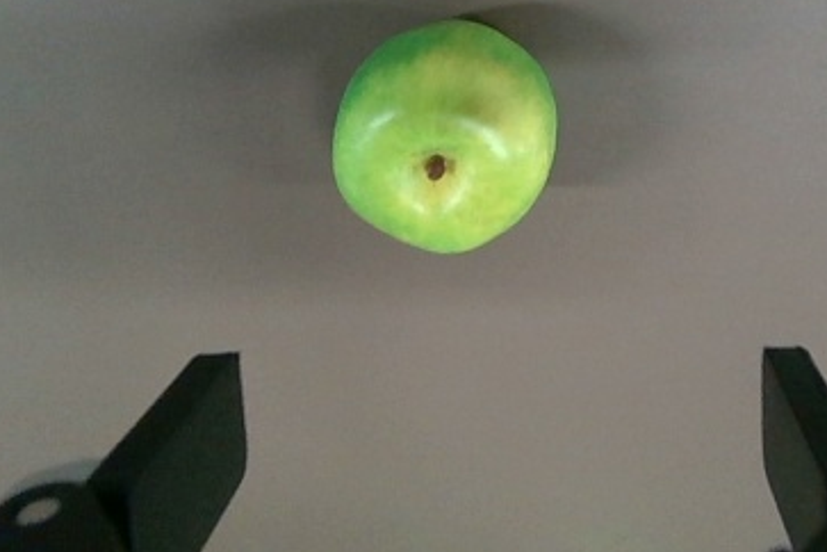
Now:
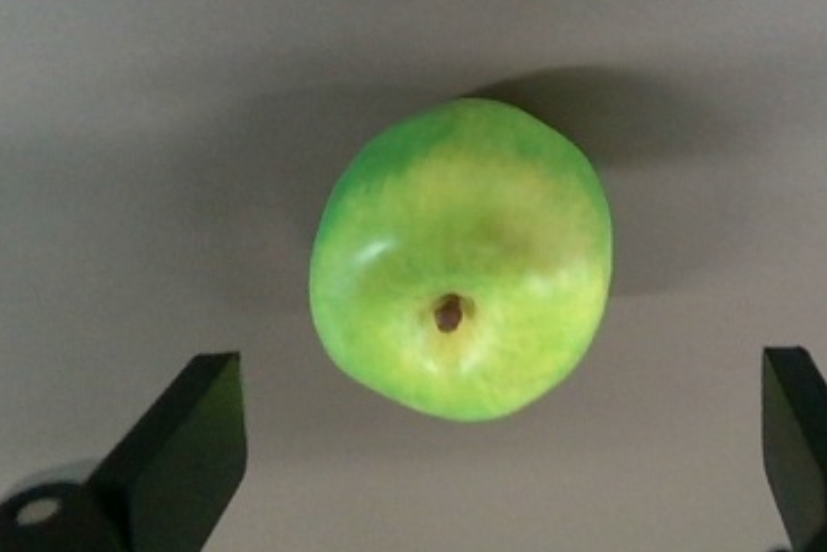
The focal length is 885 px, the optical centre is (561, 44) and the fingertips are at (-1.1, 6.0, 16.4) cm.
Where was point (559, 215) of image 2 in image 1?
[520, 102]
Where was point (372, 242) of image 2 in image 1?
[386, 111]
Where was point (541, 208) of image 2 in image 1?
[508, 96]
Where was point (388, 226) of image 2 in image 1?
[398, 99]
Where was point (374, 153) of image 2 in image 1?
[386, 51]
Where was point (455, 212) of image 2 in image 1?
[447, 92]
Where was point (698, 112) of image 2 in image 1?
[630, 42]
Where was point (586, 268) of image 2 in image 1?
[537, 142]
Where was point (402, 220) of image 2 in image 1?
[408, 95]
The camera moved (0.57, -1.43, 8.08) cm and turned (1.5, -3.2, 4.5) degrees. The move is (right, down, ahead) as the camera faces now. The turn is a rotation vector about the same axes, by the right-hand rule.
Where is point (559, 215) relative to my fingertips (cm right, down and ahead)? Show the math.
In image 1: (520, 102)
Lens distortion: small
Corrected for the turn = (520, 102) rotated by (-1.5, 3.2, -4.5) degrees = (575, 126)
Parallax in y = 126 - 215 = -89 px
Pixels from centre = 126 - 44 = 82 px
Depth = (focal length · move down - pixels from centre · move ahead) / parallax = (885 · (-1.43) - 82 · 8.08) / (-89) = (-1265.55 - 662.56) / (-89) = -1928.11 / (-89) = 21.7 cm
Right of the camera = (x - centre x) · depth / focal length = (559 - 561) · 21.7 / 885 = 0.0 cm
Down from the camera = (y - centre y) · depth / focal length = (215 - 44) · 21.7 / 885 = 4.2 cm
From the fingertips = (right, down, depth) - fingertips = (0.0, 4.2, 21.7) - (-1.1, 6.0, 16.4) = (1.1, -1.8, 5.3) cm
Is that point where the fingertips would close? no
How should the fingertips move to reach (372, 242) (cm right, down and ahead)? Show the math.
In image 1: (386, 111)
Lens distortion: small
Corrected for the turn = (386, 111) rotated by (-1.5, 3.2, -4.5) degrees = (443, 145)
Parallax in y = 145 - 242 = -97 px
Pixels from centre = 145 - 44 = 101 px
Depth = (focal length · move down - pixels from centre · move ahead) / parallax = (885 · (-1.43) - 101 · 8.08) / (-97) = (-1265.55 - 816.08) / (-97) = -2081.63 / (-97) = 21.5 cm
Right of the camera = (x - centre x) · depth / focal length = (372 - 561) · 21.5 / 885 = -4.6 cm
Down from the camera = (y - centre y) · depth / focal length = (242 - 44) · 21.5 / 885 = 4.8 cm
From the fingertips = (right, down, depth) - fingertips = (-4.6, 4.8, 21.5) - (-1.1, 6.0, 16.4) = (-3.5, -1.2, 5.1) cm
Is that point where the fingertips would close? no
